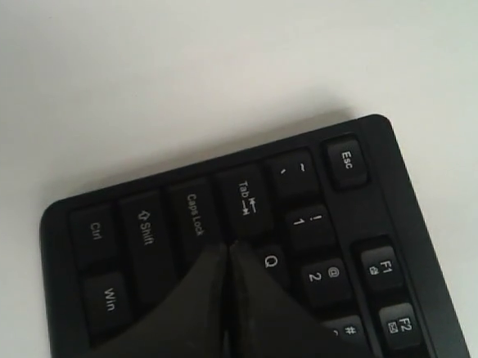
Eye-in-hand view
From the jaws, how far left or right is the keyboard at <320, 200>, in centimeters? right: 3.4 cm
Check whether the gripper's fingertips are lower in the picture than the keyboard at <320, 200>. yes
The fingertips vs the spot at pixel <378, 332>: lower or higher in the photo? higher
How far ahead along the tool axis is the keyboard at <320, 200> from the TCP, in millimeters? approximately 31 mm
